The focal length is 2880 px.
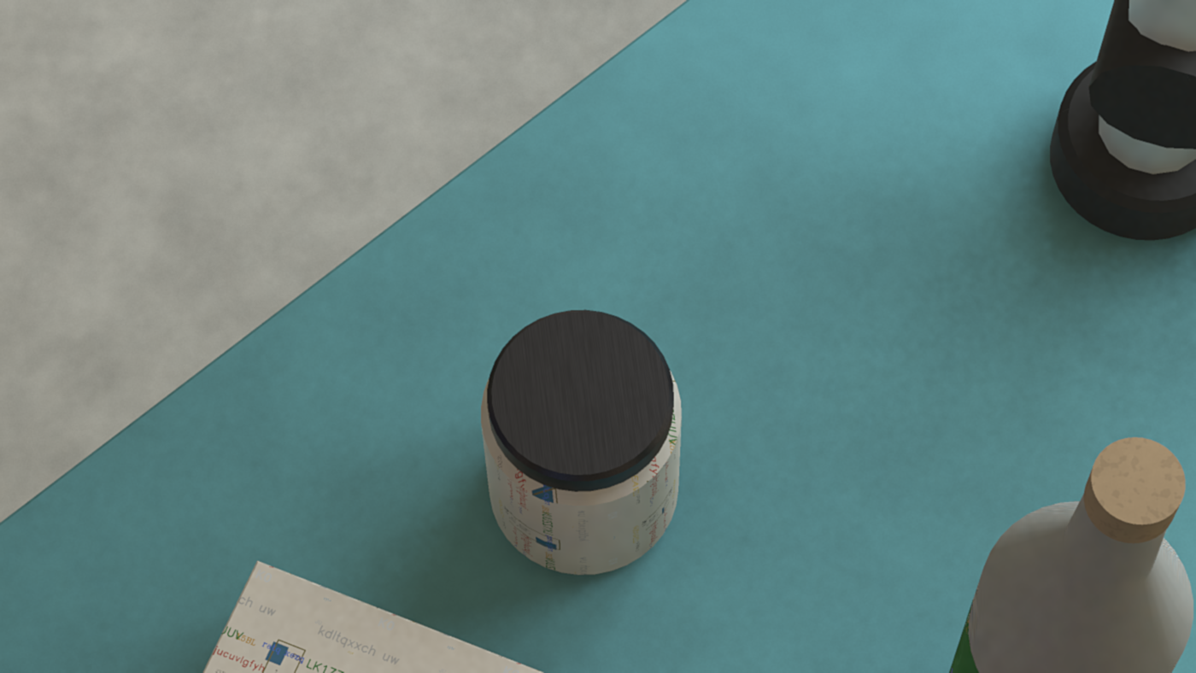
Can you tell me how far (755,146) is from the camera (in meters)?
1.31

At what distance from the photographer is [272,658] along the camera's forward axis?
1.16 metres

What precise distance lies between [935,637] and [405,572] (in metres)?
0.23

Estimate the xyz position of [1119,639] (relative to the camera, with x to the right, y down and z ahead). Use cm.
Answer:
(17.9, 10.4, 98.7)

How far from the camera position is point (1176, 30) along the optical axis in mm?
1160

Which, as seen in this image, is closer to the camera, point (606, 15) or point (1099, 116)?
point (1099, 116)

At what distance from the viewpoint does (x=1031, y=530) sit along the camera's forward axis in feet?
3.31

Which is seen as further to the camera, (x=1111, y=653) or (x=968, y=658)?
(x=968, y=658)

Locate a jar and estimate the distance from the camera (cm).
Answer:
(582, 441), 113.8 cm

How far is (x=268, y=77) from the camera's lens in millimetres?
2205

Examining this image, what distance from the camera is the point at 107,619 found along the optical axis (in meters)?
1.22

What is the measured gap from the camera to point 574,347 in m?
1.16

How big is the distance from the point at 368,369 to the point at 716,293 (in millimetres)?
158

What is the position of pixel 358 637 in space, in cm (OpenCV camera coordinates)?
(-9.7, 12.2, 116.3)

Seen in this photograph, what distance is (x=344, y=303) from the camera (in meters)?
1.28

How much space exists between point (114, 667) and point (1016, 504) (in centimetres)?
39.0

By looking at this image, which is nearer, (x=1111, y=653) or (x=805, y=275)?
(x=1111, y=653)

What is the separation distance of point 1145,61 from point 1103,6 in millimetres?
175
